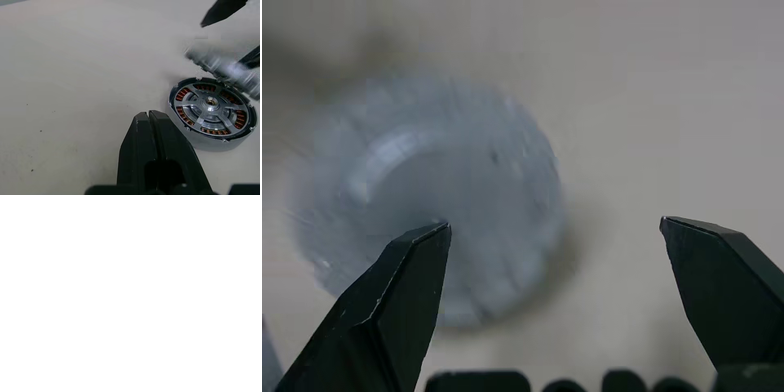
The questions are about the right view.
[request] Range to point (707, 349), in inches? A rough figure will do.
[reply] 3 inches
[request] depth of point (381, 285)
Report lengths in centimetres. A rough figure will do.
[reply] 6 centimetres
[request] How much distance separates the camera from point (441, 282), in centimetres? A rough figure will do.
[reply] 9 centimetres
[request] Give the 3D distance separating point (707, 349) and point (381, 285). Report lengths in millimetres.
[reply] 77 millimetres
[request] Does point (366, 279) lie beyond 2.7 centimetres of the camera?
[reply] yes
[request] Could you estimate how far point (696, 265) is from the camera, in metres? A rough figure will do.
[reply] 0.08 metres
